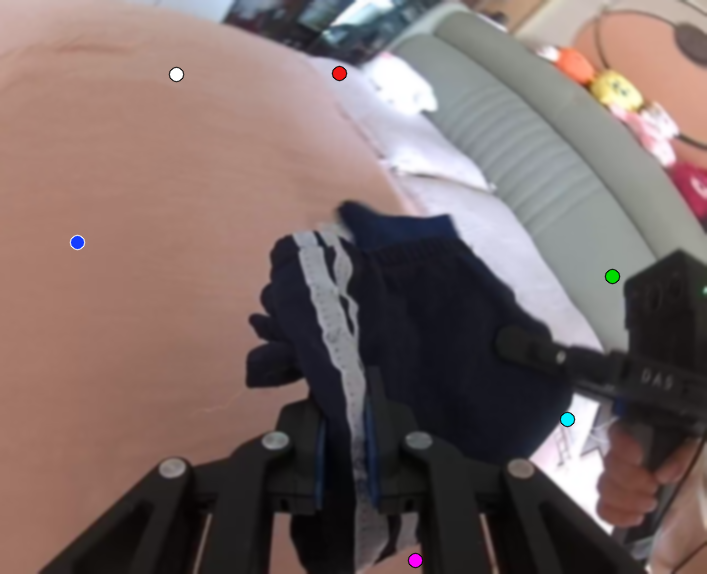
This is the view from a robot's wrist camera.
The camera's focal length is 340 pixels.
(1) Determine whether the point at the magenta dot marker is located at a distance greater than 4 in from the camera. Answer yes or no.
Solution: yes
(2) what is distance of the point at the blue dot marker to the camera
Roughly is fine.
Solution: approximately 8 in
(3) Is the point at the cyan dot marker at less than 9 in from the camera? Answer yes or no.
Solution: no
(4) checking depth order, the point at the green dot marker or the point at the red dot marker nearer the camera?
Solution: the point at the green dot marker
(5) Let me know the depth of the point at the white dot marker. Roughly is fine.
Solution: approximately 17 in
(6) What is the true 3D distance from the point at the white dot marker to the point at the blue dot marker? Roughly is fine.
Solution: approximately 16 in
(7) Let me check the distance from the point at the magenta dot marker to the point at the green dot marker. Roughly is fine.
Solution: approximately 36 in
